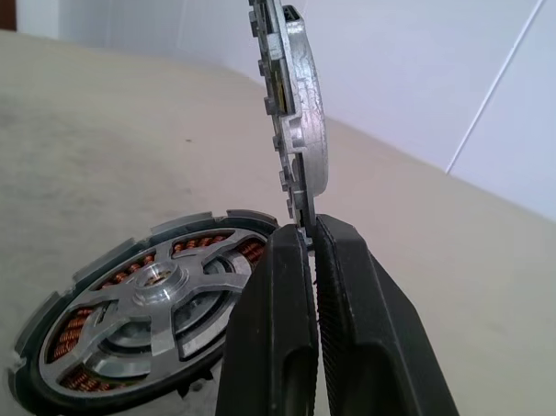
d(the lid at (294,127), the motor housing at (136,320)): 0.080 m.
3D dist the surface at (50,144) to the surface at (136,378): 0.240 m.
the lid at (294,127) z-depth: 0.092 m.
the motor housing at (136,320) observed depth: 0.117 m.
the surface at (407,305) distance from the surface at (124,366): 0.088 m.
